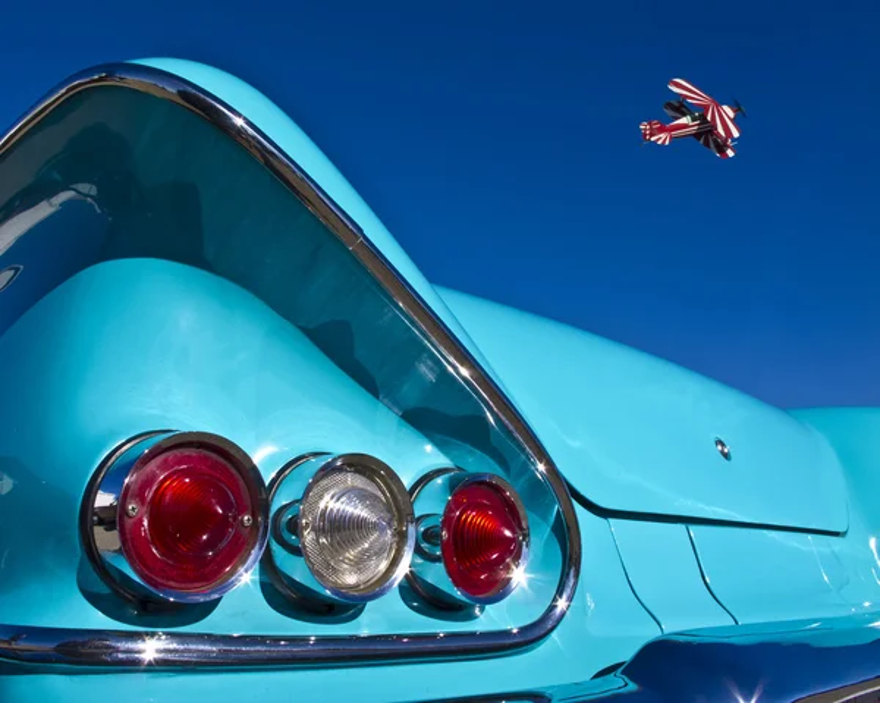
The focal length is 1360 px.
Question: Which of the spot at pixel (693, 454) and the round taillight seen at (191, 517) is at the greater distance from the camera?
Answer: The spot at pixel (693, 454).

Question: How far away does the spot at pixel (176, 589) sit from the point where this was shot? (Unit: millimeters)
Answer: 1065 mm.

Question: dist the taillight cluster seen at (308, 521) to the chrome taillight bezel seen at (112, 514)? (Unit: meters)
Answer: 0.162 m.

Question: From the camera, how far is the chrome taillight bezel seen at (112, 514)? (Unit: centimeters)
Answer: 106.1 cm.

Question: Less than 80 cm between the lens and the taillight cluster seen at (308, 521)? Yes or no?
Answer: No.

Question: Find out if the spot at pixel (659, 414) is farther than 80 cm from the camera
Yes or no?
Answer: Yes.

